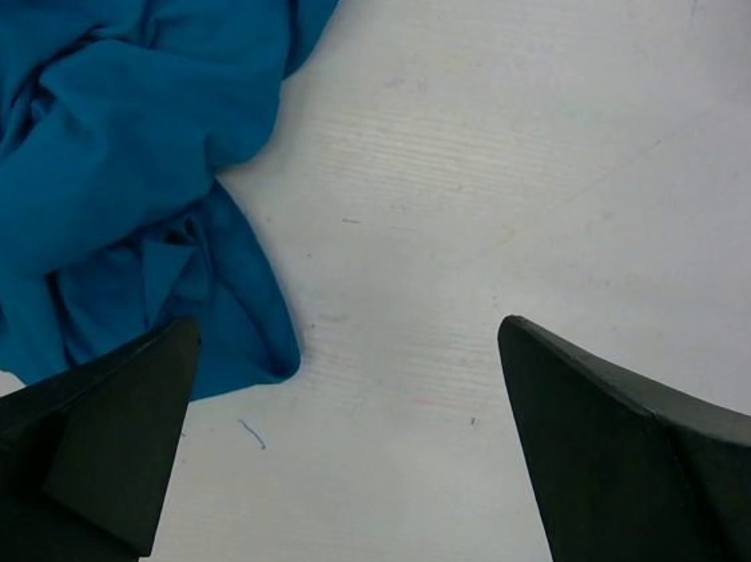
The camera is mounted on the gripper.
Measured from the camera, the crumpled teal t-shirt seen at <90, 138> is 9 in away.
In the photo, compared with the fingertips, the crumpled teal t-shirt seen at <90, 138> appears higher.
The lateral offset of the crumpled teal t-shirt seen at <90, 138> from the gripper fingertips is 5 in left.
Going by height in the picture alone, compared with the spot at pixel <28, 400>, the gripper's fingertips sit higher.
